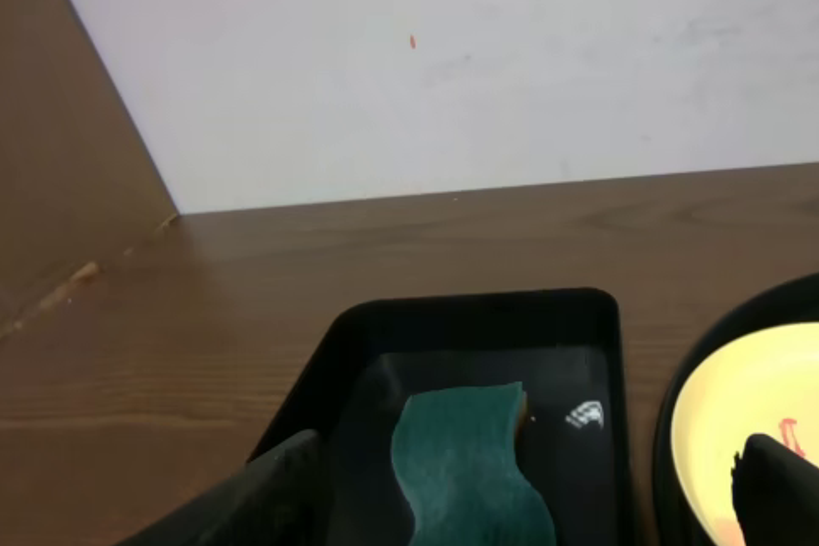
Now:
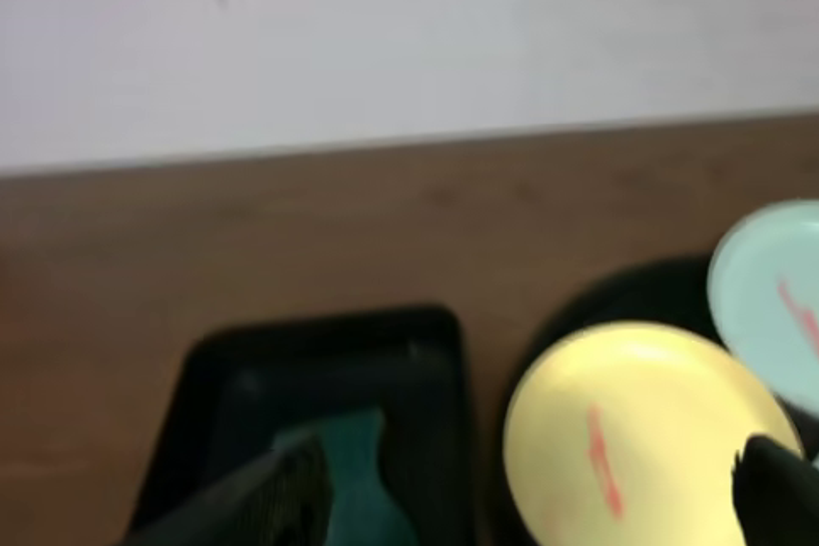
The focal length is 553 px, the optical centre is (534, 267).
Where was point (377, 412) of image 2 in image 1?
[519, 388]
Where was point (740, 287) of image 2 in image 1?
out of view
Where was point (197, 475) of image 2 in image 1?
[322, 442]
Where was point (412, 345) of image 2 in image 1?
[562, 341]
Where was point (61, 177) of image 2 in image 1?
[266, 210]
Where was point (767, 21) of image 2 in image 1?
out of view
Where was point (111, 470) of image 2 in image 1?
[245, 429]
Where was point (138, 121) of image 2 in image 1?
[332, 158]
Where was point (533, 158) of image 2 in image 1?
[697, 191]
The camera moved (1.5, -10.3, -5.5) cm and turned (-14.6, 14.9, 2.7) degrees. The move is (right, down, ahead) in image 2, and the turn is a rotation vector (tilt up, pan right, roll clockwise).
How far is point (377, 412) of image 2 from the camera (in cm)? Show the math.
In image 1: (519, 388)
Lens distortion: small
Without the rotation = (519, 388) rotated by (14.6, -14.9, -2.7) degrees = (375, 250)
Parallax in y = 250 - 412 = -162 px
Pixels from centre = 250 - 267 = -17 px
Depth = (focal length * move down - pixels from centre * move ahead) / parallax = (553 * (-10.3) - (-17) * (-5.5)) / (-162) = (-5695.9 - 93.5) / (-162) = -5789.4 / (-162) = 35.7 cm
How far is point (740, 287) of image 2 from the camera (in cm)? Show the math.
In image 1: out of view, so can't triangulate
Depth: about 43.5 cm
